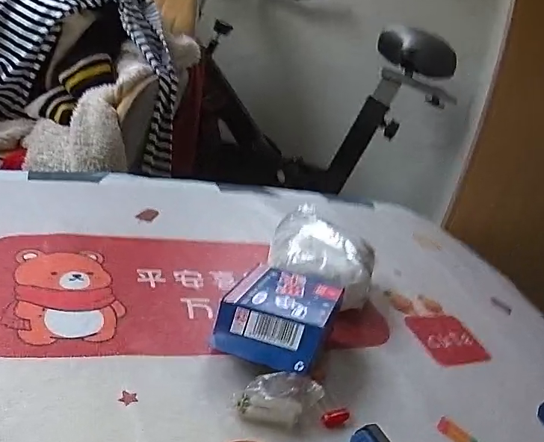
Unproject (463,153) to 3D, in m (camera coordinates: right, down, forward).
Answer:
(0.577, -0.215, 1.282)

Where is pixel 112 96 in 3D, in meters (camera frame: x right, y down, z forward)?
(-0.256, -0.217, 0.724)

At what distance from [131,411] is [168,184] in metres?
0.408

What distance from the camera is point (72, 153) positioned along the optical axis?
0.698 metres

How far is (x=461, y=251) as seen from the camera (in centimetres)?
72.6

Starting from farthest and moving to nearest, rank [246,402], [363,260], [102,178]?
[102,178], [363,260], [246,402]

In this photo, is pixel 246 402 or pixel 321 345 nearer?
pixel 246 402

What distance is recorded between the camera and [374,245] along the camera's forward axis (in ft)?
2.052

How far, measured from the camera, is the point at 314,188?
1.175 meters

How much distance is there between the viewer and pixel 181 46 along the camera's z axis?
35.53 inches

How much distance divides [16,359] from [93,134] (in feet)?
1.658

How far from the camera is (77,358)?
28.7cm

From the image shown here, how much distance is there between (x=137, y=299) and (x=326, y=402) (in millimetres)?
176

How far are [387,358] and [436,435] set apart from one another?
0.092 meters

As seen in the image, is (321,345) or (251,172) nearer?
(321,345)

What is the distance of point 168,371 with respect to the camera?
30.3cm

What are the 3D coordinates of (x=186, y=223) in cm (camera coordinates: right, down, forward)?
(-9.9, 0.3, 52.9)

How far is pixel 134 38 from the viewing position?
800 millimetres

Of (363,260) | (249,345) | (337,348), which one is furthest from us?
(363,260)

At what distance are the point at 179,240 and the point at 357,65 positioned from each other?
1070mm

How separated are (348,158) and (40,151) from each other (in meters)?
0.755

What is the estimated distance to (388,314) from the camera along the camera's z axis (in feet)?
1.523

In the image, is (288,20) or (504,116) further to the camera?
(288,20)
